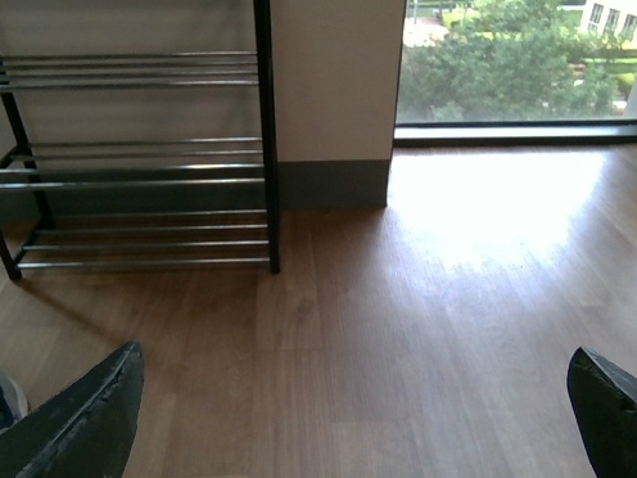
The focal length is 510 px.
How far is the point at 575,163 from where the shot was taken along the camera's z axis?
1.390m

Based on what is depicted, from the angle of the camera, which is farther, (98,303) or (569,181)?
(569,181)

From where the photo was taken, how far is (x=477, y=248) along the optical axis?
3.409 ft

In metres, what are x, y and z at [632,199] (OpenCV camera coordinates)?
(0.747, -0.093, 1.213)

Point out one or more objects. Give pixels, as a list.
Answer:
- wall (328, 46)
- shoe rack (111, 162)

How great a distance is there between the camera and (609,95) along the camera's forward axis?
1494mm

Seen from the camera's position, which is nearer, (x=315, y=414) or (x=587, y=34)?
(x=315, y=414)

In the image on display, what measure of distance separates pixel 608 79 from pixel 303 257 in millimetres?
1104

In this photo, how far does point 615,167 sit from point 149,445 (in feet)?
4.332

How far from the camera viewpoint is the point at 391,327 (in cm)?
84.1

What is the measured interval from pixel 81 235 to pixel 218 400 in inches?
22.31

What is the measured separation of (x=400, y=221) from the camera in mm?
1131

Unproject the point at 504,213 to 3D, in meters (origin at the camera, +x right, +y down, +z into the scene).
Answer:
(0.421, -0.057, 1.162)

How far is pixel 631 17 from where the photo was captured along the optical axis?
1.395m

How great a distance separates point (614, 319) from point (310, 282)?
0.525 m

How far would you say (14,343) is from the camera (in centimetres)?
79.9

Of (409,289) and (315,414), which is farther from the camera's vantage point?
(409,289)

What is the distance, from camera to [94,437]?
78 mm
